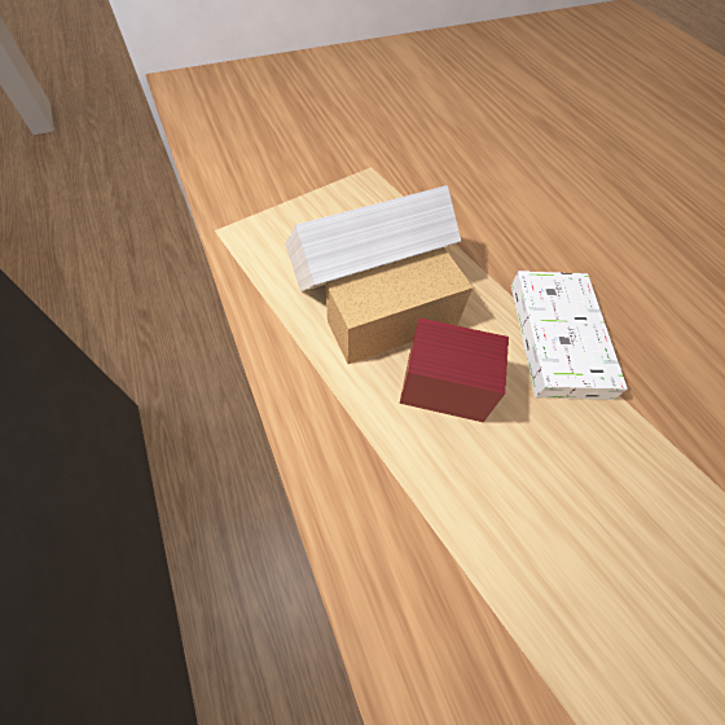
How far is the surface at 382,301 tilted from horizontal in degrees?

0 deg

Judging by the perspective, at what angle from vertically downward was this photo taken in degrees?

30 deg

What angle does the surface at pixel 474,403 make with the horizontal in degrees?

90 deg

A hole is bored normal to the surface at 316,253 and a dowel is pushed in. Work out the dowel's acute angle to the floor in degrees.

52 deg

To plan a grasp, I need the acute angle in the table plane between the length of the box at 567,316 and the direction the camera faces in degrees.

4 deg

